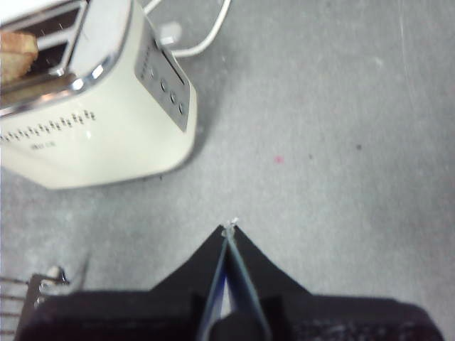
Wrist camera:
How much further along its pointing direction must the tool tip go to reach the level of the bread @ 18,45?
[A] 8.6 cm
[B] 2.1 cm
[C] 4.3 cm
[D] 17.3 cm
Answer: D
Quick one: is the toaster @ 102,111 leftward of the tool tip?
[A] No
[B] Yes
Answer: B
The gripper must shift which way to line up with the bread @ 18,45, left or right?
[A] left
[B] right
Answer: A
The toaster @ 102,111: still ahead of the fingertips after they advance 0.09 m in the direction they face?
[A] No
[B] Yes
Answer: B
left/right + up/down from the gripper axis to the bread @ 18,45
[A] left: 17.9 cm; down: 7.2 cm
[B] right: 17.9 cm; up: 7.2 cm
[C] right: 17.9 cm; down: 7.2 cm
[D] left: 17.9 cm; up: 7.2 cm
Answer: D
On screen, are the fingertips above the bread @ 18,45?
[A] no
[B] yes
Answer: A
